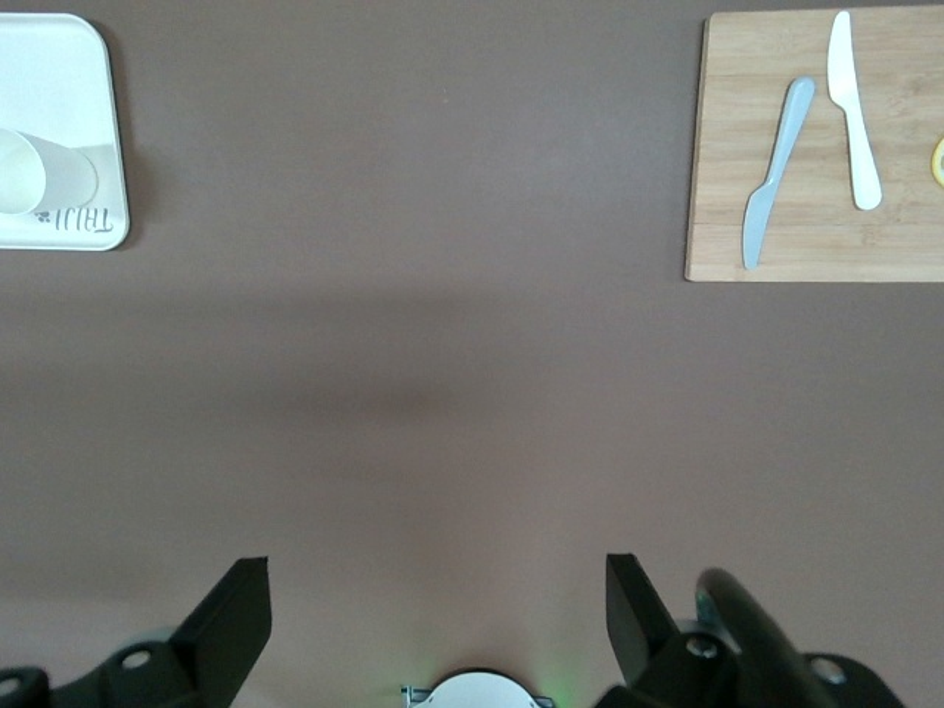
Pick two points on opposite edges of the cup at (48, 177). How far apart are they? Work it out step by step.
Actual size ≈ 6.2 cm
Opposite edges: (48, 140), (48, 210)
Size in the image = 210 - 140 = 70 px
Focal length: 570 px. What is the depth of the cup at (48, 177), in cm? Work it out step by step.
Depth = focal length × actual size / size in the image = 570 × 6.2 / 70 = 50.5 cm
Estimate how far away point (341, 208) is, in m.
0.572
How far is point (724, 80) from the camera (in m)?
0.516
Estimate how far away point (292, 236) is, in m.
0.582
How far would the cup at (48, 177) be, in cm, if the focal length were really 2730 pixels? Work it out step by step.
Depth = focal length × actual size / size in the image = 2730 × 6.2 / 70 = 241.8 cm
